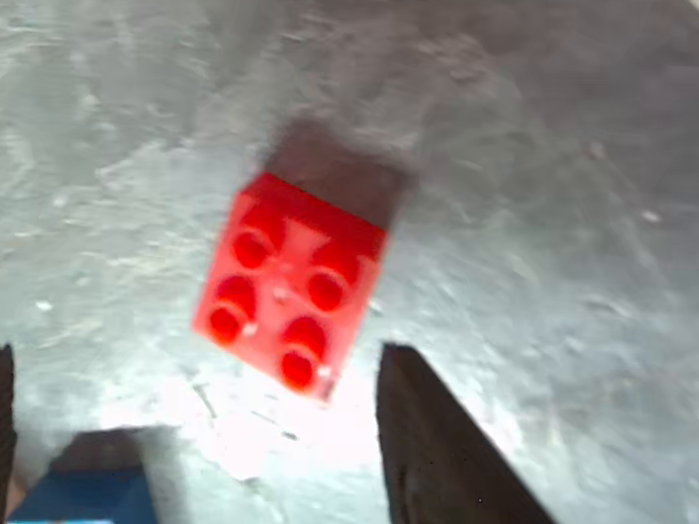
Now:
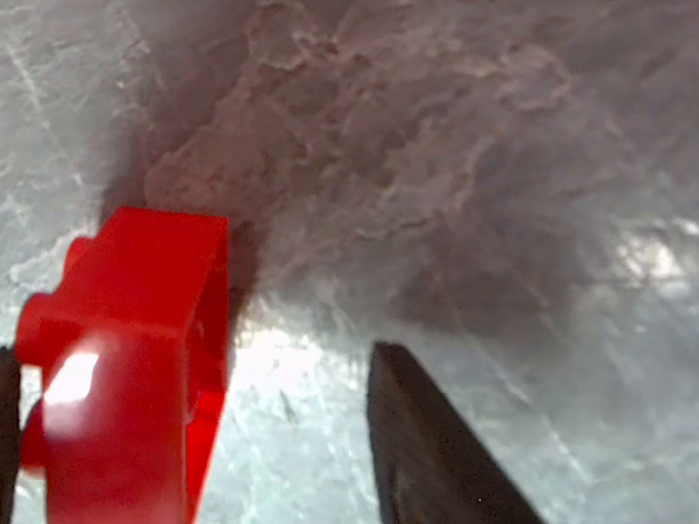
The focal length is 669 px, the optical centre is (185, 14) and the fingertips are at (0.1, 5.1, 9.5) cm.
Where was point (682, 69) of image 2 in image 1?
[564, 55]
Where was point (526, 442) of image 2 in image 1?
[451, 329]
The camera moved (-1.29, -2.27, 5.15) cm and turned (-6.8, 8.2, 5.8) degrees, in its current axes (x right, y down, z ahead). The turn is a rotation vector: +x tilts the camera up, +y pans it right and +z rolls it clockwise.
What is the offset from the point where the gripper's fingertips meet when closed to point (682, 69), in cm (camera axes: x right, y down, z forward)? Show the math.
In image 1: (564, 55)
Lens distortion: small
Without the rotation = (564, 55) rotated by (6.8, -8.2, -5.8) degrees = (445, -56)
Shift in x = 445 - 682 = -237 px
Pixels from centre = 445 - 185 = 260 px
Depth = (focal length × move right - pixels from centre × move ahead) / shift = (669 × (-1.29) - 260 × 5.15) / (-237) = (-863.01 - 1339) / (-237) = -2202.01 / (-237) = 9.3 cm
Right of the camera = (x - centre x) × depth / focal length = (682 - 185) × 9.3 / 669 = 6.9 cm
Down from the camera = (y - centre y) × depth / focal length = (69 - 14) × 9.3 / 669 = 0.8 cm
From the fingertips = (right, down, depth) - fingertips = (6.9, 0.8, 9.3) - (0.1, 5.1, 9.5) = (6.8, -4.3, -0.2) cm
Between the fingers? no
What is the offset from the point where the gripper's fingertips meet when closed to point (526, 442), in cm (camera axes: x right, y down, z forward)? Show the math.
In image 1: (451, 329)
Lens distortion: small
Without the rotation = (451, 329) rotated by (6.8, -8.2, -5.8) degrees = (360, 204)
Shift in y = 204 - 442 = -238 px
Pixels from centre = 204 - 14 = 190 px
Depth = (focal length × move down - pixels from centre × move ahead) / shift = (669 × (-2.27) - 190 × 5.15) / (-238) = (-1518.63 - 978.5) / (-238) = -2497.13 / (-238) = 10.5 cm
Right of the camera ≈ 5.4 cm
Down from the camera ≈ 6.3 cm
From the fingertips = (right, down, depth) - fingertips = (5.4, 6.3, 10.5) - (0.1, 5.1, 9.5) = (5.3, 1.2, 1.0) cm
Between the fingers? no
